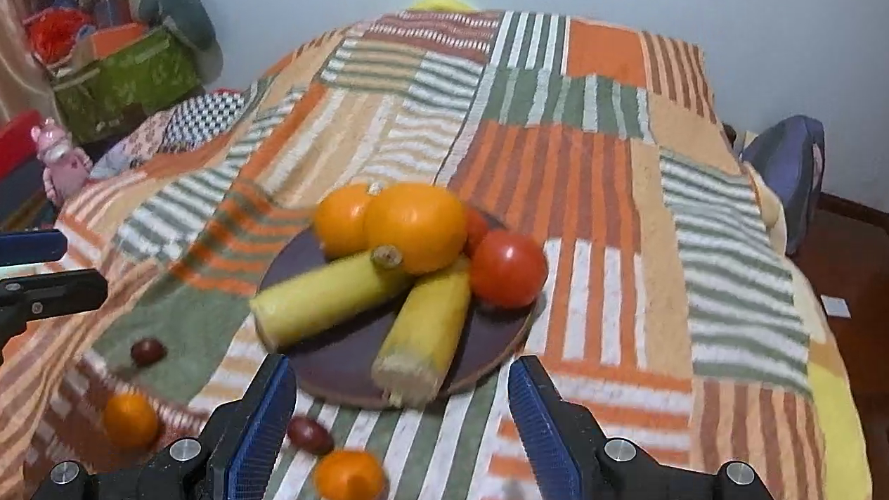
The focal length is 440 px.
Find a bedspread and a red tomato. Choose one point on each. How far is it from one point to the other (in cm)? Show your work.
Bedspread: at (581, 131), depth ≈ 42.4 cm
Red tomato: at (507, 264), depth ≈ 24.2 cm
Difference in the image plane ≈ 19.4 cm
Depth difference = 42.4 - 24.2 = 18.2 cm
Straight-line distance = √(difference in the image plane² + depth difference²) = √(19.4² + 18.2²) = 26.6 cm
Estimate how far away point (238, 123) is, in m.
0.591
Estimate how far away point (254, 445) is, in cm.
8.0
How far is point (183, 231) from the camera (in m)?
0.388
